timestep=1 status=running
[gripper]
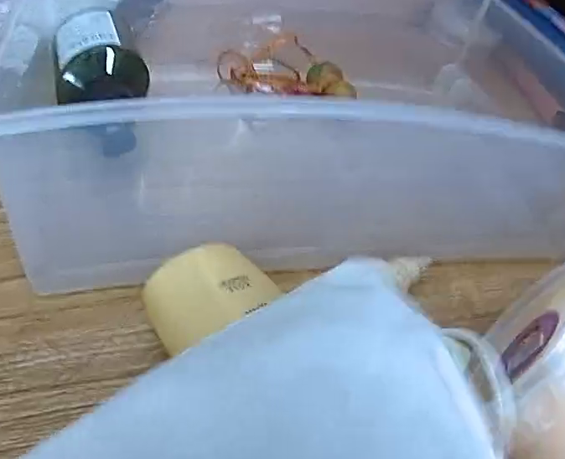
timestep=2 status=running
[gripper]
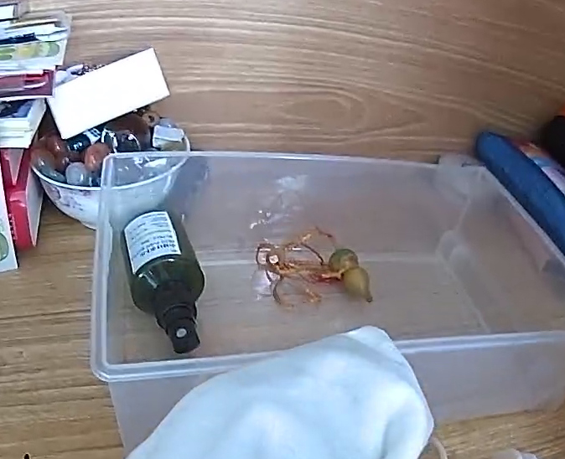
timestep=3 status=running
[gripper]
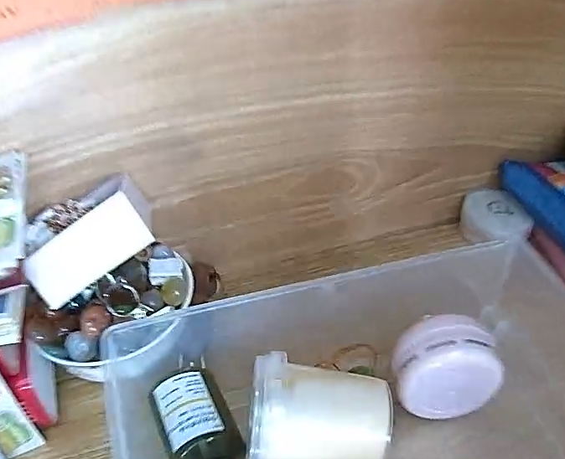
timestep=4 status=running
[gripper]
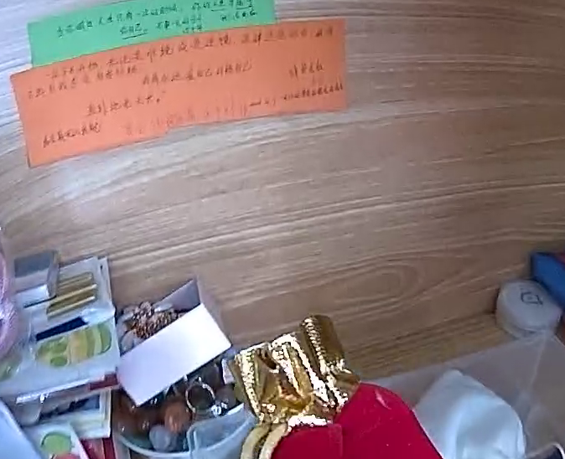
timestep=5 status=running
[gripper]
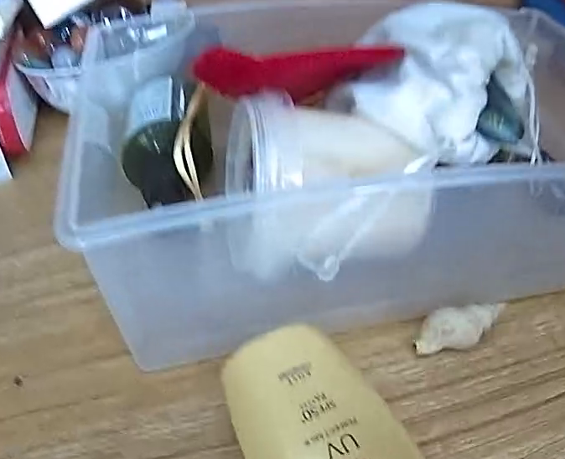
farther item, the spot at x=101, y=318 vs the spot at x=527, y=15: The spot at x=527, y=15.
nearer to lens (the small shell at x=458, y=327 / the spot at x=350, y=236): The spot at x=350, y=236.
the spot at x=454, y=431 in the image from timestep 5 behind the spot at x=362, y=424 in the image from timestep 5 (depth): 24 millimetres.
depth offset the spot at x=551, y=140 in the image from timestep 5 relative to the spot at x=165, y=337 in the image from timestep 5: 124 millimetres.
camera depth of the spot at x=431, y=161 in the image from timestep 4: 387 millimetres.
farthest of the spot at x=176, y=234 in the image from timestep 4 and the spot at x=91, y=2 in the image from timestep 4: The spot at x=176, y=234 in the image from timestep 4.
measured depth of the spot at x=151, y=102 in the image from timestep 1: 118 millimetres.
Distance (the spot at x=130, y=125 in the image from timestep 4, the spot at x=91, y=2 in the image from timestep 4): 83 millimetres.
